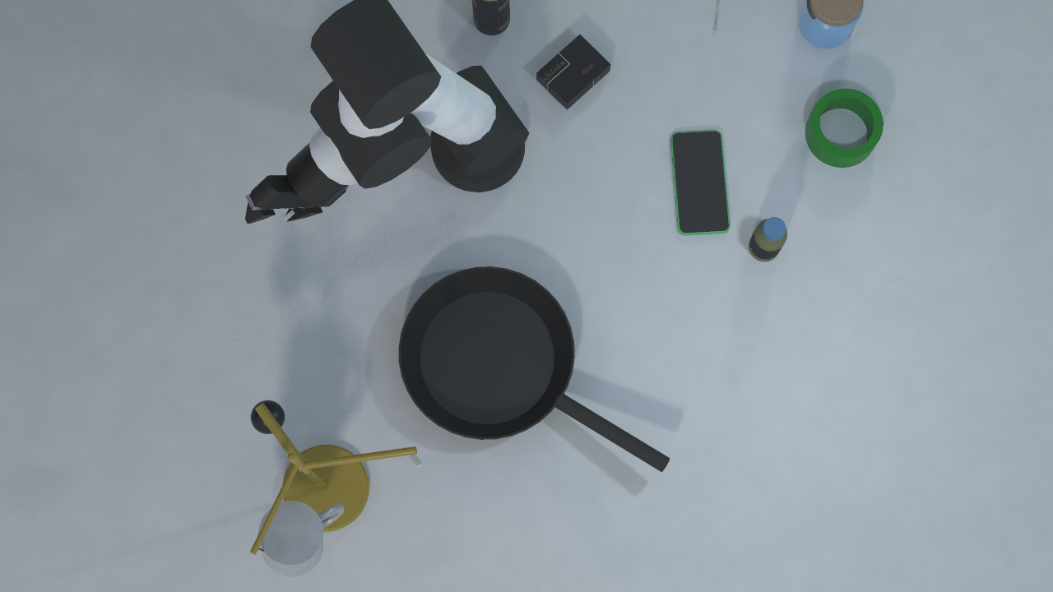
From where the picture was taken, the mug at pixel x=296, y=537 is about 199 centimetres away.
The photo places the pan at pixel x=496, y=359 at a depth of 228 centimetres.
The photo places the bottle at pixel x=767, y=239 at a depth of 223 centimetres.
